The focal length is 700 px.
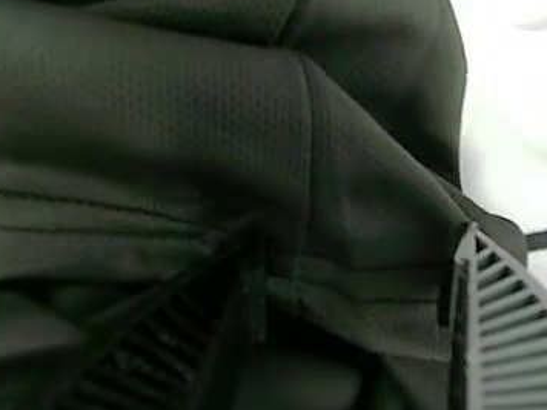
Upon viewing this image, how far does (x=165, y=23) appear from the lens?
0.136m

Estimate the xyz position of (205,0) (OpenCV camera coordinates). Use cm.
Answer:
(-1.3, -4.0, 13.5)

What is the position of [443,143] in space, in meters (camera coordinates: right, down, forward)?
(0.038, -0.014, 0.156)

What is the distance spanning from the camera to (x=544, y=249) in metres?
0.168

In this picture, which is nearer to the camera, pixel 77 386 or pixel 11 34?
pixel 77 386

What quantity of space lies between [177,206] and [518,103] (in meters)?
0.089

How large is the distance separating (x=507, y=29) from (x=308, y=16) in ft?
0.212

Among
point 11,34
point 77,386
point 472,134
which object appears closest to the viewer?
point 77,386

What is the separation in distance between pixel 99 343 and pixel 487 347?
5.3cm

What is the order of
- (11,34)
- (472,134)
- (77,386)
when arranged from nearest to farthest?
(77,386)
(11,34)
(472,134)

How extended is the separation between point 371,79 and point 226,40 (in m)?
0.032

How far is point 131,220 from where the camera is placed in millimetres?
140

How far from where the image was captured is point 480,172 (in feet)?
0.548

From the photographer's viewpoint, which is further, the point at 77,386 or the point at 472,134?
the point at 472,134

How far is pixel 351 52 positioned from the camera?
141mm

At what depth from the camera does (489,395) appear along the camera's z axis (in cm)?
8.8

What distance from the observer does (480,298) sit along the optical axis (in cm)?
10.6

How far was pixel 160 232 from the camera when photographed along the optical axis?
140mm

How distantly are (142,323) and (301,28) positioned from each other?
0.212 ft

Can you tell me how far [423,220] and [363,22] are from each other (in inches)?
1.64

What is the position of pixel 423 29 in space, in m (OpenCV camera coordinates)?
(0.031, -0.037, 0.143)

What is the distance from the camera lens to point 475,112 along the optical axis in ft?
0.548
